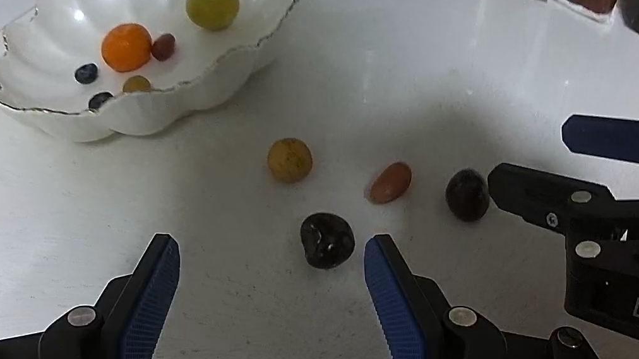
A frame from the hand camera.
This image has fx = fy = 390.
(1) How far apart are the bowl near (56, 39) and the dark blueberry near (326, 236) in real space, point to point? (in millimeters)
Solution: 330 mm
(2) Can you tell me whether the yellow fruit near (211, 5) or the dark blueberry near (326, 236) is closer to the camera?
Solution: the dark blueberry
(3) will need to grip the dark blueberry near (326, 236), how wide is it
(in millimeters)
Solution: 26 mm
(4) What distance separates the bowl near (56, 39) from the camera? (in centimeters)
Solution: 34.3 cm
